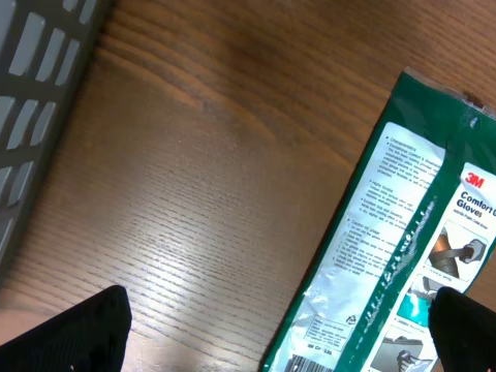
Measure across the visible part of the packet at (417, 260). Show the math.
True size ≈ 12.6 cm
Edge pixels: (332, 218), (468, 286)
Size in the image = √((468 − 332)² + (286 − 218)²) = 152 px
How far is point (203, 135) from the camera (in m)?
0.246
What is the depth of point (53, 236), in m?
0.245
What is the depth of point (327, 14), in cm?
24.4
